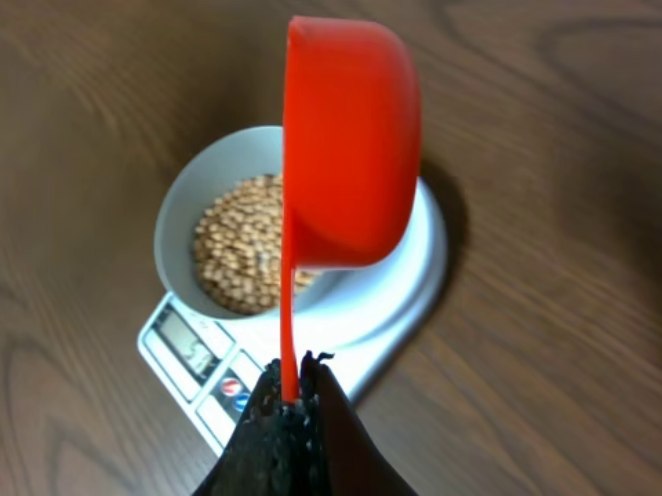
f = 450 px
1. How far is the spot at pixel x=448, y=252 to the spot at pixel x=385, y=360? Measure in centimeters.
7.9cm.
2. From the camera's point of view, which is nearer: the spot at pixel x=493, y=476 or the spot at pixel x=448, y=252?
The spot at pixel x=493, y=476.
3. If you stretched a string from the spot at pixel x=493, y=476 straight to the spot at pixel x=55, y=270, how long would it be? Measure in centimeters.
39.5cm.
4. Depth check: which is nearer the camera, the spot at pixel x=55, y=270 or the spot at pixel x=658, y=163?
The spot at pixel x=658, y=163.
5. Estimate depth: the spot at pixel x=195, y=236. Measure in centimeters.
28.6cm.
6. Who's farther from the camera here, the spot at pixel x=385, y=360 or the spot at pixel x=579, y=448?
The spot at pixel x=385, y=360.
